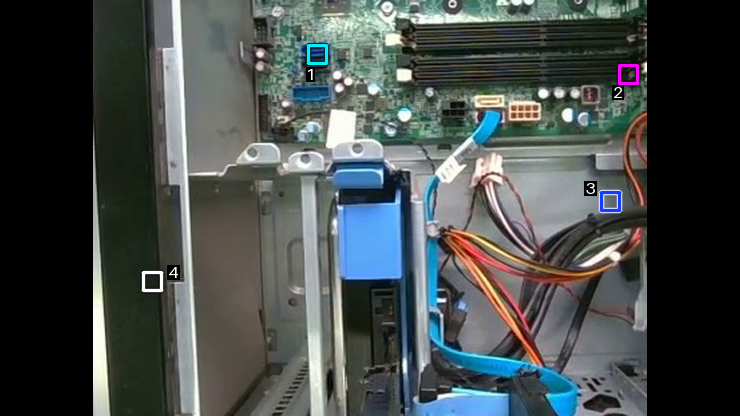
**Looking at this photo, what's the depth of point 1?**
32 cm

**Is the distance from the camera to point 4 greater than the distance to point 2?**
No

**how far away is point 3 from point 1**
20 cm

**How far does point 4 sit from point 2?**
28 cm

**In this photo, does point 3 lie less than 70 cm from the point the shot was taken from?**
Yes

